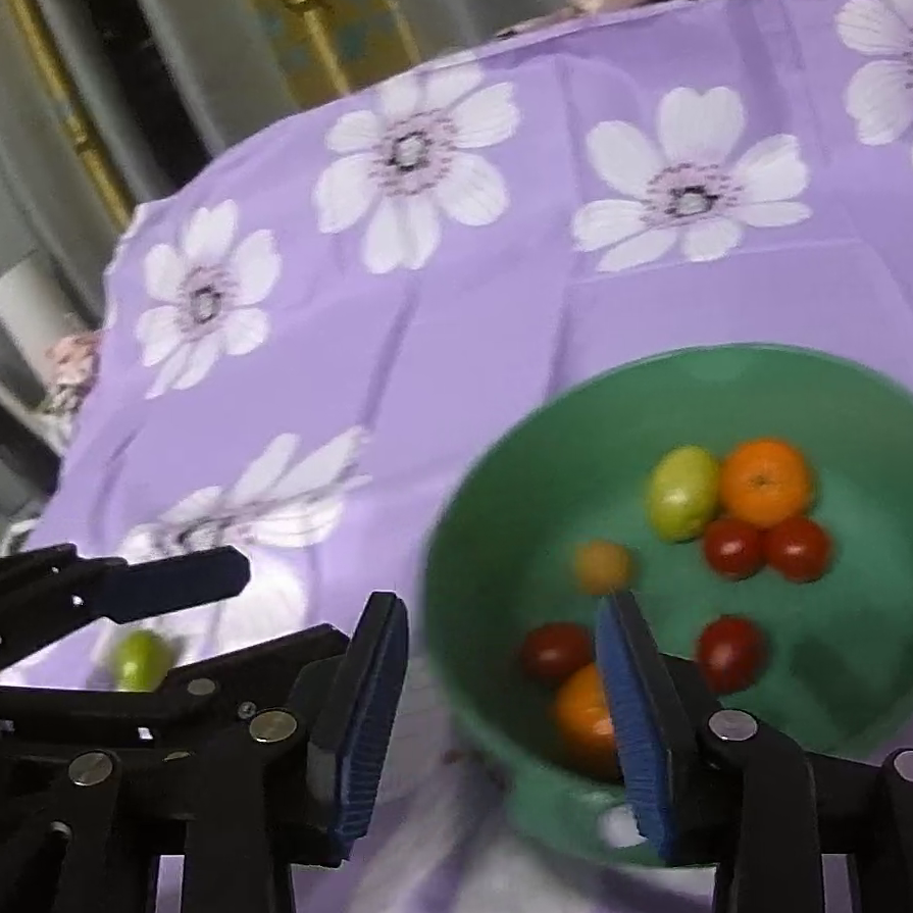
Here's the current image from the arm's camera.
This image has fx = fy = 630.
Prompt: For a grab at the centre of this view, which way should the robot correct to get the smooth green plastic bowl seen at (864, 641), left or right?
Response: Right

Prompt: Which half of the photo could be discarded by mistake without losing the green fruit seen at (682, 489), left or right?
Response: Left

